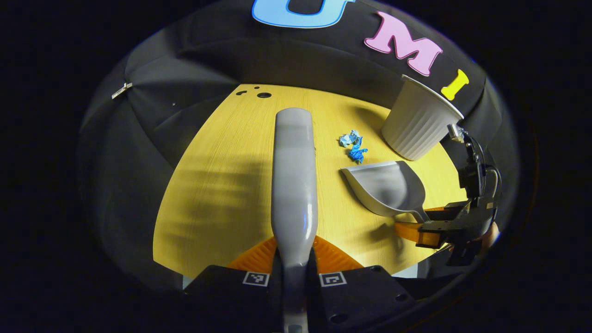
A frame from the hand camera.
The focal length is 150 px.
Which of the wooden tabletop at <222, 185> and the broom at <294, 180> is at the greater distance from the camera? the wooden tabletop
what depth is the spot at pixel <192, 188> at
Measure in cm. roughly 24 cm
depth from camera for the spot at pixel <338, 81>
Measure in cm. roughly 51 cm
What's the depth of the spot at pixel <189, 95> in this frame (cm)? roughly 42 cm
I want to know how far the spot at pixel <374, 266> is from the camera. Measure in cm. roughly 7 cm
